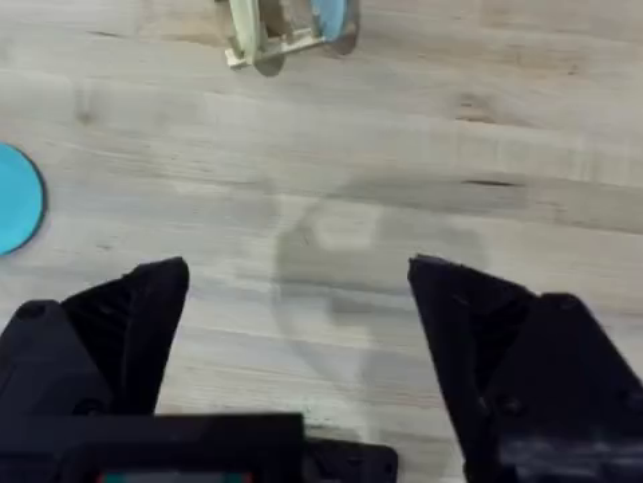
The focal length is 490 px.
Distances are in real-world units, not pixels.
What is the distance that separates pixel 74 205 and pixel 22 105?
4.45 inches

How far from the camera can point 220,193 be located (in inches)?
19.13

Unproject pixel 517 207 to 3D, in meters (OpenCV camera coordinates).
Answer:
(0.193, -0.034, 0.495)

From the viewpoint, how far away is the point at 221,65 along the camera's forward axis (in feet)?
1.565

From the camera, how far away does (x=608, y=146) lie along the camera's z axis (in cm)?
49.3

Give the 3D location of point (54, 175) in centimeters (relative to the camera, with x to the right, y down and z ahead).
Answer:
(-27.0, -6.7, 48.0)

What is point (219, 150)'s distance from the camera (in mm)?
483

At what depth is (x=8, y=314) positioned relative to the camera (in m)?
0.488

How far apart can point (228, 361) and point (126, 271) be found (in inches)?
5.44

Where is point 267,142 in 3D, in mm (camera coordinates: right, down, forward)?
(-54, -98, 483)

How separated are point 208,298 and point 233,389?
0.319 feet

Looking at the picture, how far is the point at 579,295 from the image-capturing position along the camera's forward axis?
0.502 m

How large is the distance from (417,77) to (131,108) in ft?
0.930

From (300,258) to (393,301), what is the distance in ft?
0.336

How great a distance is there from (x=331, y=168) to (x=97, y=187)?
236mm

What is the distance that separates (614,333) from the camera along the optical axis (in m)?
0.507

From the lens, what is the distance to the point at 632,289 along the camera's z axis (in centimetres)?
50.3

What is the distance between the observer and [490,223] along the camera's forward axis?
0.495 m
